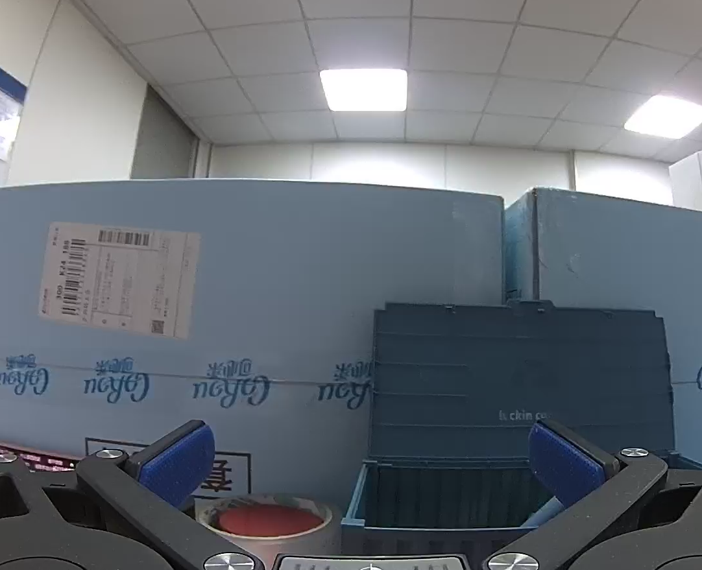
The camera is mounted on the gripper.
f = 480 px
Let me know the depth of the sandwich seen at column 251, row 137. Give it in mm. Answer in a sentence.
I can't tell, because I don't see any sandwich.
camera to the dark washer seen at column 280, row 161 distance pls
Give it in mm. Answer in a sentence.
This image doesn't seem to have a dark washer in it.
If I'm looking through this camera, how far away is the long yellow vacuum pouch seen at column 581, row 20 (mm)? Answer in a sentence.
I'd need a view that shows the long yellow vacuum pouch, and this one doesn't.
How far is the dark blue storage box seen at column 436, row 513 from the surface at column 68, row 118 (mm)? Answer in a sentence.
They're about 2808 millimetres apart.
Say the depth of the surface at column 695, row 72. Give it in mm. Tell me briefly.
Somewhere near 2344 millimetres.
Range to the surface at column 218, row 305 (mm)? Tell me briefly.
Looks like 320 millimetres.
